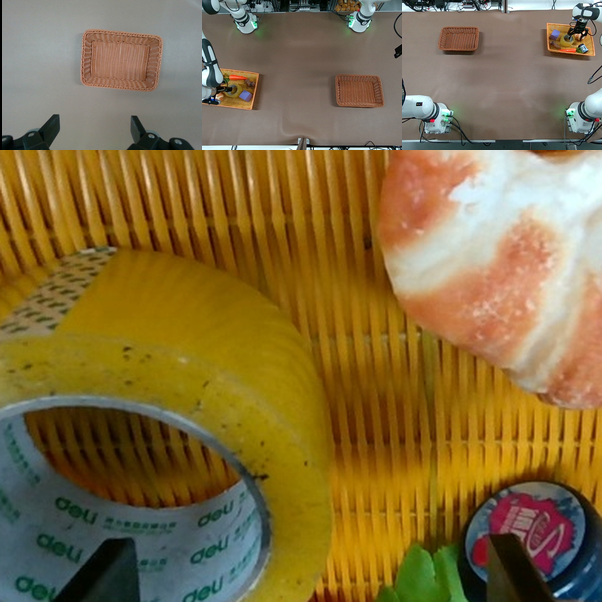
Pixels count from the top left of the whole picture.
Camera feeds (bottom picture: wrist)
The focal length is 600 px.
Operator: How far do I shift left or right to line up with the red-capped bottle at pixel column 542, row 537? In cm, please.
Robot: My estimate is 7.0 cm right.
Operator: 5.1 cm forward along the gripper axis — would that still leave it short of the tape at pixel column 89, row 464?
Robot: Nope.
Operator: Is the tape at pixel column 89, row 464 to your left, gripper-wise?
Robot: Yep.
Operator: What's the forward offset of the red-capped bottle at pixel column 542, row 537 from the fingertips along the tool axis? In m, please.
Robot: Roughly 0.020 m.
